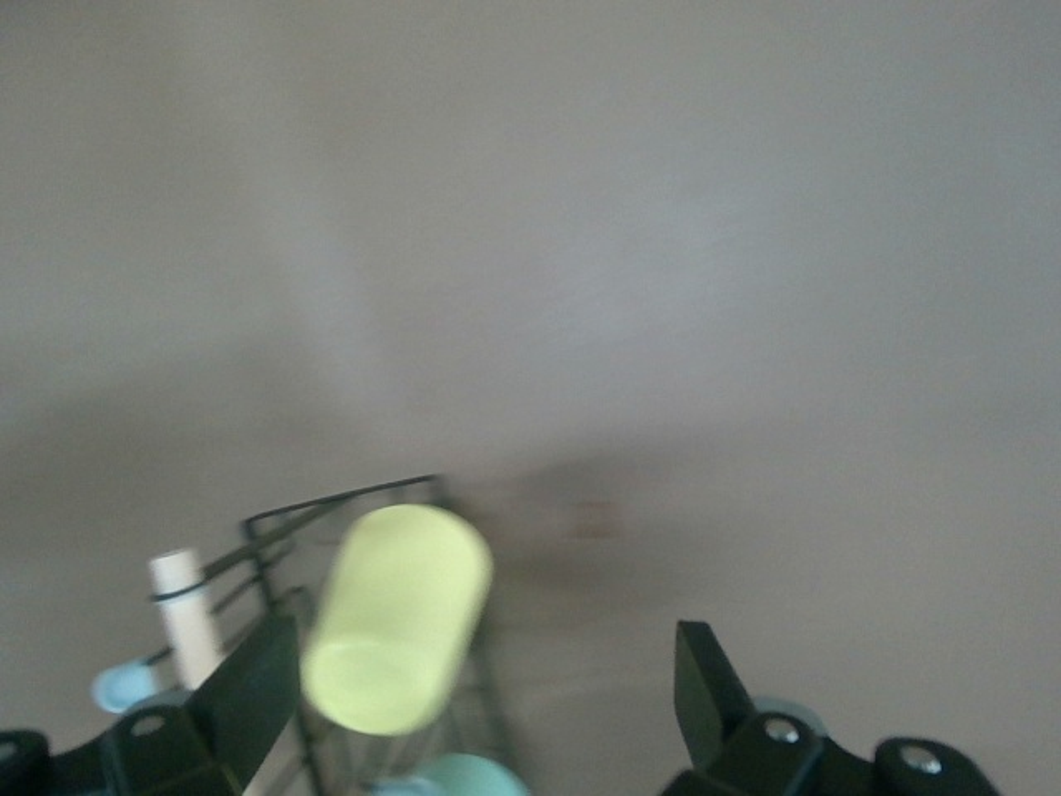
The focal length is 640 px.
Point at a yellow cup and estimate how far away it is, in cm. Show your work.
Location: (406, 587)
Endpoints: (359, 730), (433, 508)
Size in the image = √((433 − 359)² + (730 − 508)²) = 234 px
Physical size ≈ 9.6 cm
Distance = focal length × physical size ÷ size in the image = 640 × 9.6 ÷ 234 = 26.3 cm
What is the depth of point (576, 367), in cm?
39.2
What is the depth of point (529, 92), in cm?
38.4
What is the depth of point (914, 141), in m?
0.366
